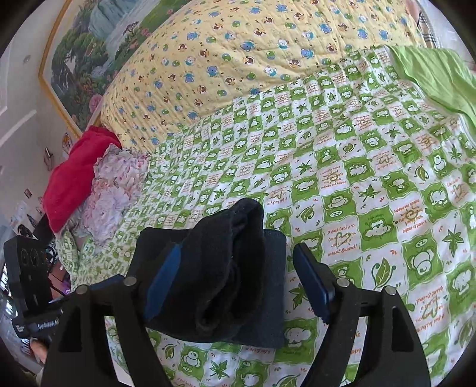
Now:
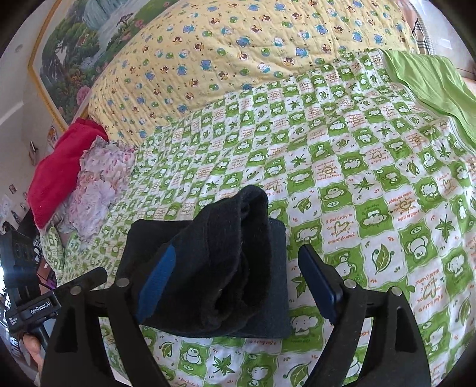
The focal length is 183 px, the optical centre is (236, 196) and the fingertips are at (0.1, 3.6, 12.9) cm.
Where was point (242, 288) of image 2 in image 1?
[231, 299]
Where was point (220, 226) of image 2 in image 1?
[213, 240]
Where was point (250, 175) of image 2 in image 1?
[257, 182]
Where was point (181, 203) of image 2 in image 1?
[190, 210]
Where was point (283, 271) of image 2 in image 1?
[281, 282]
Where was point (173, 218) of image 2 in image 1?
[181, 226]
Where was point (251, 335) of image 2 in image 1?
[245, 342]
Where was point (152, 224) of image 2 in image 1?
[159, 233]
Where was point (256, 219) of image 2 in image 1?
[252, 231]
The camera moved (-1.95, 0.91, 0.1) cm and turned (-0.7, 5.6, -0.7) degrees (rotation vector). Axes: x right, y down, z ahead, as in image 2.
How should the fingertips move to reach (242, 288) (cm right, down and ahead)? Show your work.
In image 1: (231, 299)
Lens distortion: significant, but it mostly cancels in the depth
With the camera's turn undone = (231, 299) rotated by (0.7, -5.6, 0.7) degrees = (212, 297)
Parallax in x = 212 - 242 = -30 px
Pixels from centre = 212 - 236 = -24 px
Depth = (focal length · move right - pixels from centre · move ahead) / parallax = (183 · (-1.95) - (-24) · 0.1) / (-30) = (-356.85 - (-2.4)) / (-30) = -354.45 / (-30) = 11.8 cm
Right of the camera ≈ 0.4 cm
Down from the camera ≈ 6.5 cm
Offset = (right, down, depth) - fingertips = (0.4, 6.5, 11.8) - (0.1, 3.6, 12.9) = (0.3, 2.9, -1.1) cm
Is that point where the fingertips would close? no
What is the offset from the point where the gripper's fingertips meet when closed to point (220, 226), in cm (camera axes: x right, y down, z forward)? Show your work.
In image 1: (213, 240)
Lens distortion: small
With the camera's turn undone = (213, 240) rotated by (0.7, -5.6, 0.7) degrees = (194, 238)
Parallax in x = 194 - 220 = -26 px
Pixels from centre = 194 - 236 = -42 px
Depth = (focal length · move right - pixels from centre · move ahead) / parallax = (183 · (-1.95) - (-42) · 0.1) / (-26) = (-356.85 - (-4.2)) / (-26) = -352.65 / (-26) = 13.6 cm
Right of the camera = (x - centre x) · depth / focal length = (220 - 236) · 13.6 / 183 = -1.2 cm
Down from the camera = (y - centre y) · depth / focal length = (226 - 196) · 13.6 / 183 = 2.2 cm
Offset = (right, down, depth) - fingertips = (-1.2, 2.2, 13.6) - (0.1, 3.6, 12.9) = (-1.3, -1.4, 0.7) cm
Is that point where the fingertips would close? maybe
